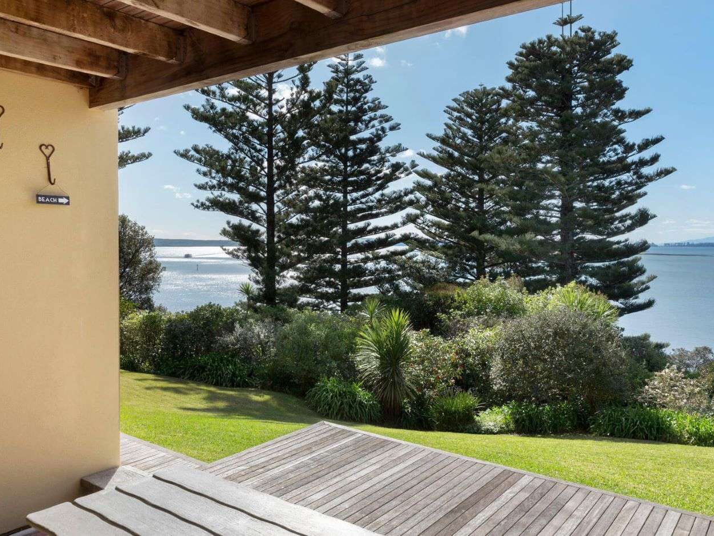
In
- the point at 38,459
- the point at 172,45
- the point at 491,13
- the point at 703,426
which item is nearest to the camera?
the point at 491,13

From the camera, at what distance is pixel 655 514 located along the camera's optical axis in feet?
7.77

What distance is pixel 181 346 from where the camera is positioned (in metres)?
9.59

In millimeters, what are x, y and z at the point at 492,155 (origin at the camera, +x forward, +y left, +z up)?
(14586, -3764, 3132)

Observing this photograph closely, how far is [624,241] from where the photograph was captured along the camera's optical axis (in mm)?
14190

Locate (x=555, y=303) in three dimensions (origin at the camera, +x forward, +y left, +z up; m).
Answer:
(8.19, -3.10, -0.56)

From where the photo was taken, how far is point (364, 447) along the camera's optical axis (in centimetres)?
322

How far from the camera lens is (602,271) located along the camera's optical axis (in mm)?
14159

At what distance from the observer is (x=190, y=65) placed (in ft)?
6.88

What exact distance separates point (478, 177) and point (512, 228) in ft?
5.95

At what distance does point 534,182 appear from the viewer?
1421 centimetres

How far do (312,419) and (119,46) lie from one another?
204 inches

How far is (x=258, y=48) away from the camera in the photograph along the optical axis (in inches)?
73.3

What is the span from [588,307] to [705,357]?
6696 mm

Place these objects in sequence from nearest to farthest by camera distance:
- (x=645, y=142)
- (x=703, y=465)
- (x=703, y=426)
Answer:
(x=703, y=465) → (x=703, y=426) → (x=645, y=142)

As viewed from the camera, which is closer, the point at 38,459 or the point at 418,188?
the point at 38,459

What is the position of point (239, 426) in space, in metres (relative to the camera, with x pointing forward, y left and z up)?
(5.38, 1.20, -1.61)

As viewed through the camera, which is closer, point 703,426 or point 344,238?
point 703,426

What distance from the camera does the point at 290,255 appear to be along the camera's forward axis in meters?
13.5

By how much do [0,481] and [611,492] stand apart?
294cm

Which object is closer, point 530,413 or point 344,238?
point 530,413

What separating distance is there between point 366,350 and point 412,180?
31.0 feet

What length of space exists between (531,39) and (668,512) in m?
14.4
